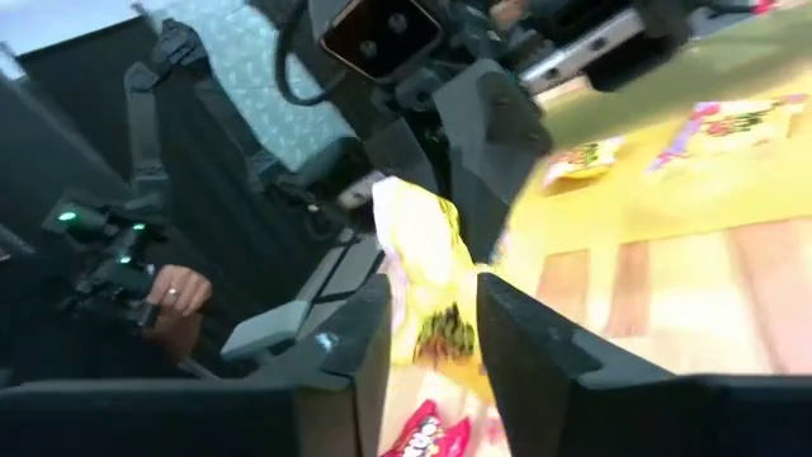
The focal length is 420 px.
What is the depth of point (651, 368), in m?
0.063
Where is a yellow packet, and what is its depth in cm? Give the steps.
Location: (581, 163)
Opposite edges: (546, 169), (616, 154)
Apparent size = √((616 − 546)² + (169 − 154)²) = 72 px
Actual size ≈ 7.0 cm
Distance from the camera = focal length × actual size / apparent size = 420 × 7.0 / 72 = 40.8 cm
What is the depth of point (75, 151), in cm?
146.1
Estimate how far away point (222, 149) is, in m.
2.473
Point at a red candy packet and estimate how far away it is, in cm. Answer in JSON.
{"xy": [424, 420], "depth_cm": 30.4}
